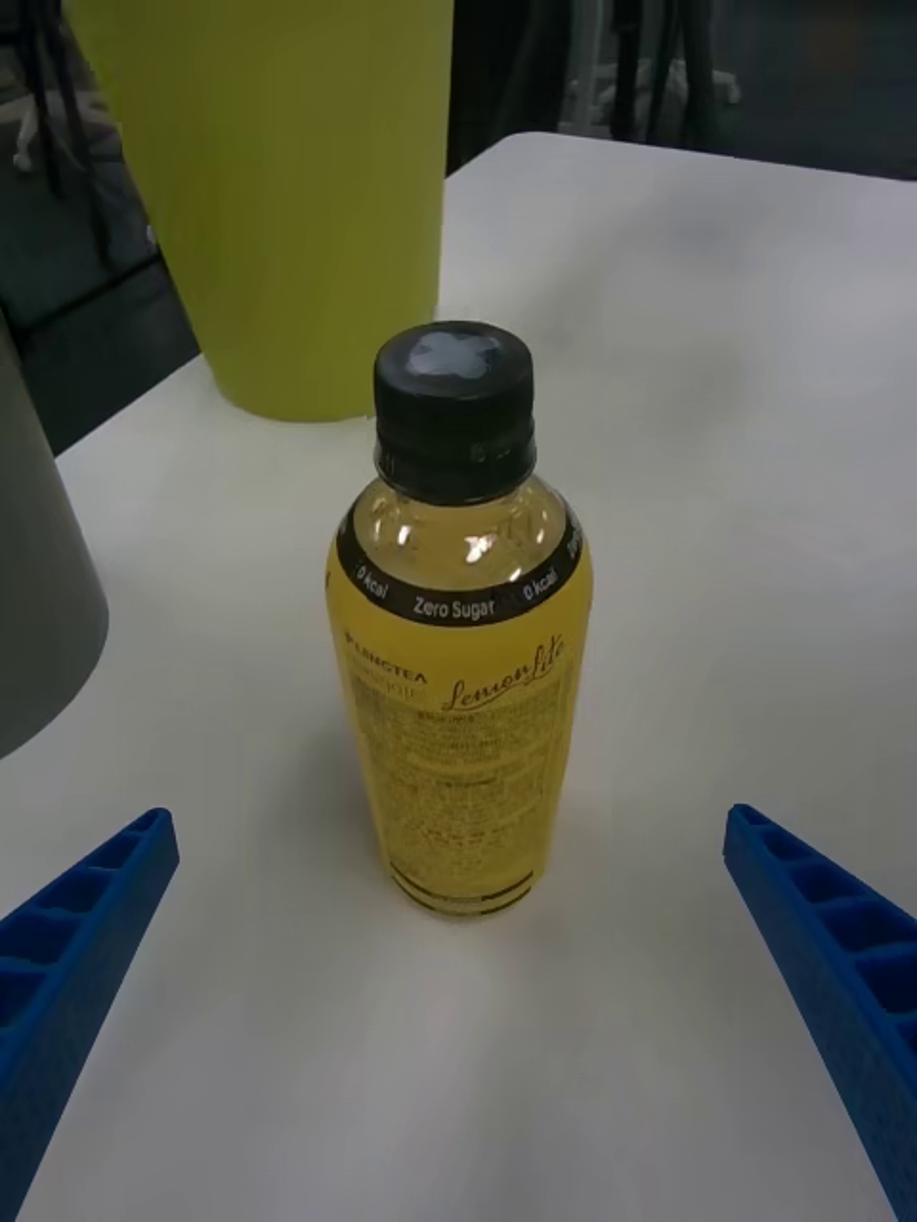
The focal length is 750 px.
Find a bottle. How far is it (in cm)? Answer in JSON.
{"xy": [461, 629], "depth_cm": 15.2}
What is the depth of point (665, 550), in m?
0.397
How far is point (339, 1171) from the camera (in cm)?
22.4
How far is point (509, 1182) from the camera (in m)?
0.221
